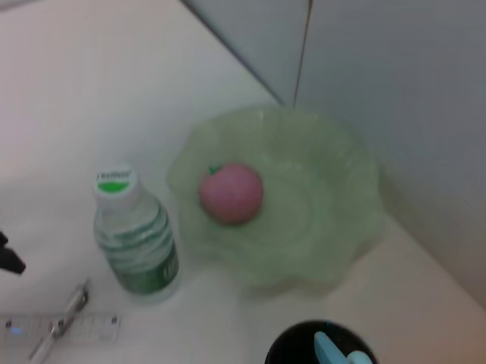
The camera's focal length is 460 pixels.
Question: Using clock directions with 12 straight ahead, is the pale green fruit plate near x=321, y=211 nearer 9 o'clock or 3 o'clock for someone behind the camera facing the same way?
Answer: 3 o'clock

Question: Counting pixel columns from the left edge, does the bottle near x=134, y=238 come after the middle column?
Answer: no

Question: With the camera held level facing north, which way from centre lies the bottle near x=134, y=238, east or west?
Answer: west

